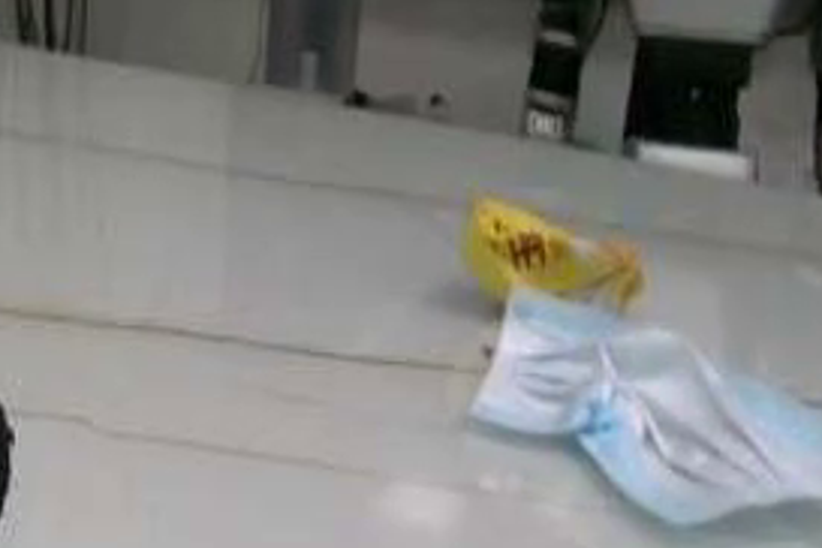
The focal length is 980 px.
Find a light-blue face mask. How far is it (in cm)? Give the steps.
Location: (700, 444)
Edges: (500, 343), (812, 499)
Size in pixels = √((812 - 500)² + (499 - 343)²) = 349 px
Actual size ≈ 13.7 cm
Distance from the camera = focal length · actual size / size in pixels = 980 · 13.7 / 349 = 38.5 cm
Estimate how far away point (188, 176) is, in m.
0.675
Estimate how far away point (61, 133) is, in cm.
74.7
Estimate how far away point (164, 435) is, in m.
0.353
